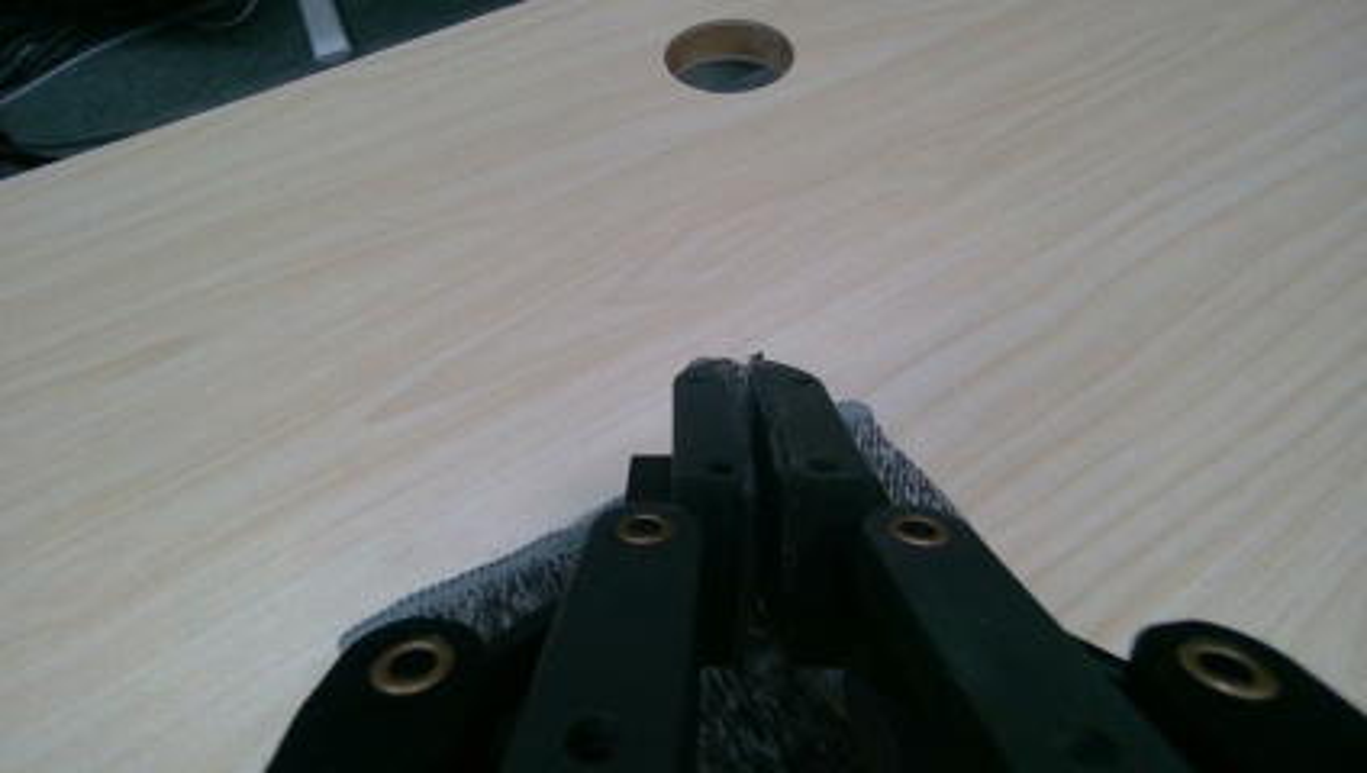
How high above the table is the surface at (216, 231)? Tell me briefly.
Relative to the table, the height of the surface at (216, 231) is 0.0 cm.

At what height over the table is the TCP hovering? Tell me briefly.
To bring its tips level with the table, the hand must descend 5.9 cm.

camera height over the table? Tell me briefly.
The lens's height over the table is 15.8 cm.

